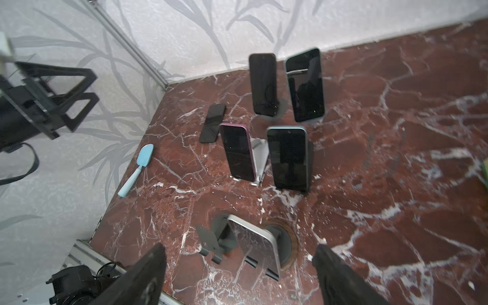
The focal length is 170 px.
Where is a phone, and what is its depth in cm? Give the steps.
Position in the image: (302, 65)
Opposite edges: (301, 53), (308, 119)
Size in the image = sqrt((308 - 301)**2 + (119 - 53)**2) = 66 px
True size ~ 14.0 cm
Distance from the camera = focal length * true size / size in the image = 170 * 14.0 / 66 = 36.1 cm
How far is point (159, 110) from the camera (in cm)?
79.2
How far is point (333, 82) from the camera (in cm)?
47.6
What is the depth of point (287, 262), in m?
0.336
